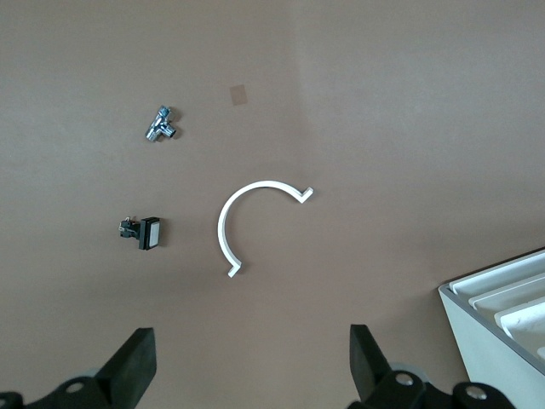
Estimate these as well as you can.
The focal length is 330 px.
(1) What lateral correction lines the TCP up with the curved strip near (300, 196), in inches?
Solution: Right: 2.0 inches.
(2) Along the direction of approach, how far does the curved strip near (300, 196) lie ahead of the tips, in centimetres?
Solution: 37.4 centimetres.
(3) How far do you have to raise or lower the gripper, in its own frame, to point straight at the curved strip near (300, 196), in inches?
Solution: Up: 1.9 inches.
